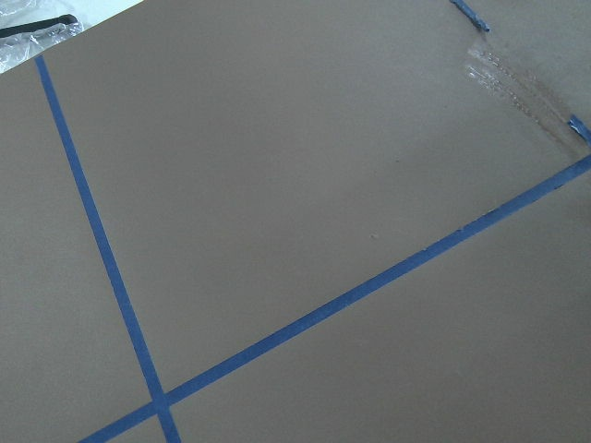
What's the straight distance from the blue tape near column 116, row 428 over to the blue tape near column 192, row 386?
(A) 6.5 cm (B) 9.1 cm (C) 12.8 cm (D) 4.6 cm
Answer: (A) 6.5 cm
